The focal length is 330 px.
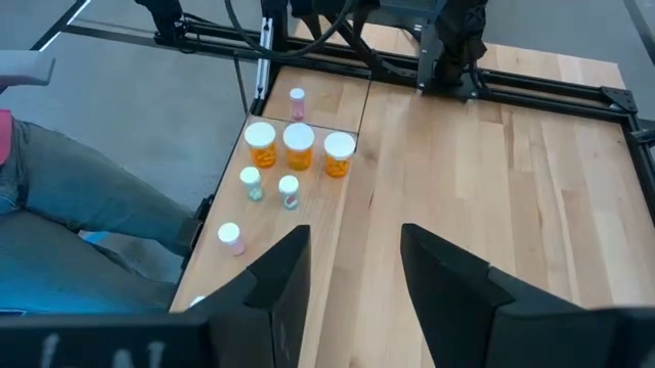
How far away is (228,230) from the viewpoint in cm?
41.6

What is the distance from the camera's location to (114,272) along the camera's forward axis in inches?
30.88

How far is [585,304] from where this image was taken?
0.491 metres

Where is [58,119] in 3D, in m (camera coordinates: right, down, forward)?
(-1.380, -0.323, 1.670)

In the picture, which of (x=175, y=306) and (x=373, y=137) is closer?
(x=175, y=306)

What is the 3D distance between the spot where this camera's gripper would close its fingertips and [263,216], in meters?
0.404

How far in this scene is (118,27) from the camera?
205.0 centimetres

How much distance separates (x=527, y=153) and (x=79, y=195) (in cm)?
93.7

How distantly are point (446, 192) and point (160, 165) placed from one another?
139.4 centimetres

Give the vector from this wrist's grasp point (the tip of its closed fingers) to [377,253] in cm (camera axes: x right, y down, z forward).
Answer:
(6.5, 9.3, 41.1)

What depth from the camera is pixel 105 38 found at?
199.3 cm

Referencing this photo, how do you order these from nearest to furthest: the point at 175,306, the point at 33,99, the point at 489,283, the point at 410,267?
1. the point at 489,283
2. the point at 410,267
3. the point at 175,306
4. the point at 33,99

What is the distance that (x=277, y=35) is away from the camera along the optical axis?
2.232 ft

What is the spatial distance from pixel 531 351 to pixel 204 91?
1953mm

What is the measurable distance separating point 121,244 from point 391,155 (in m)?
1.221

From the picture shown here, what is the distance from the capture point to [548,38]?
86.98 inches

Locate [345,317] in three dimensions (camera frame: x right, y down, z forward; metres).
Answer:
(0.024, 0.193, 0.471)

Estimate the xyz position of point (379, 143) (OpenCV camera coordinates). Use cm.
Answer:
(9.5, -7.3, 62.8)

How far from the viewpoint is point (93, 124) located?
165.7cm

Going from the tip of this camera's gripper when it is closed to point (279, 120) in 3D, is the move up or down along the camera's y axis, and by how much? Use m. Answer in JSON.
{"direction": "up", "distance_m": 0.138}

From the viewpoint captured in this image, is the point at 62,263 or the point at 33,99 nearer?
the point at 62,263

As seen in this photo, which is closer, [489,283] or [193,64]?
[489,283]

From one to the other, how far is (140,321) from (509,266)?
582 millimetres

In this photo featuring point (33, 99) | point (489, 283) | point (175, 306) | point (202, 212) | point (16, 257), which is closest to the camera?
point (489, 283)

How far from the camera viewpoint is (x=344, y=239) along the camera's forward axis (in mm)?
530

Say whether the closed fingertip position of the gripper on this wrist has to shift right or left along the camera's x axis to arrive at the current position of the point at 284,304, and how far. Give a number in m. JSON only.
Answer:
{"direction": "left", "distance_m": 0.020}

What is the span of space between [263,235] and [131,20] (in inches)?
89.29
